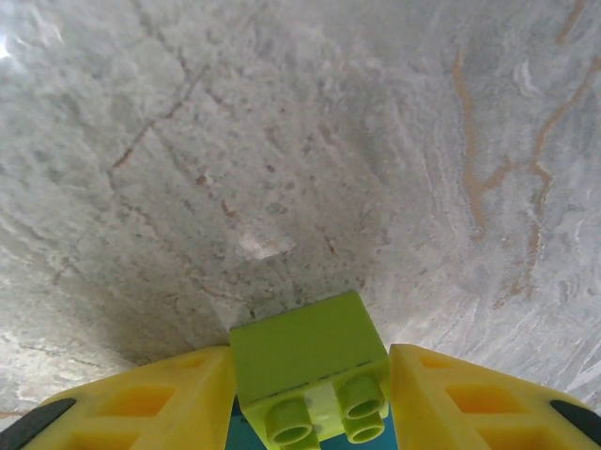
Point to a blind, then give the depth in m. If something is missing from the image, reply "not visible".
not visible
Tell me how far it is between the yellow-green lego near (300, 352) and the surface at (36, 380). (Unit: m)
If something is missing from the image, reply "not visible".
0.057
